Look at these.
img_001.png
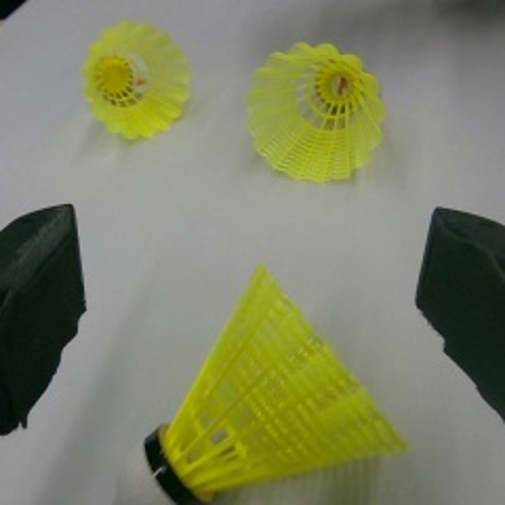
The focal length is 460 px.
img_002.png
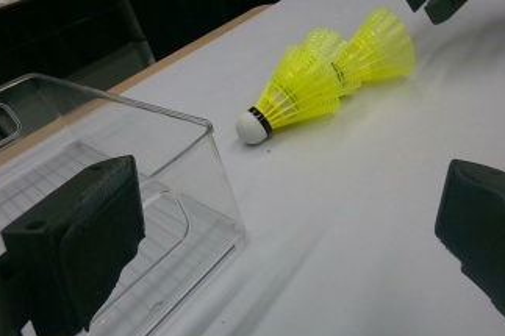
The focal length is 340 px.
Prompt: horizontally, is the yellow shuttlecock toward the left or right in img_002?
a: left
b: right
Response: b

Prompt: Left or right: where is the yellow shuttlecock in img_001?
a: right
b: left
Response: b

